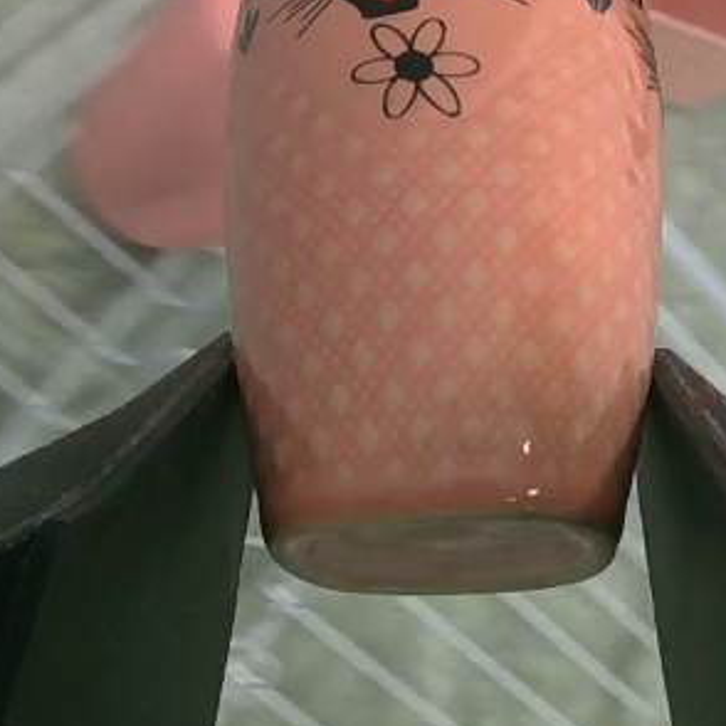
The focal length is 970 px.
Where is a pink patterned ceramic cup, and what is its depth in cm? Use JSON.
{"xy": [443, 186], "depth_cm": 11.7}
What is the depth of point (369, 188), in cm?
11.8
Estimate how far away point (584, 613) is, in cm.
46.5
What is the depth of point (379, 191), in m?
0.118
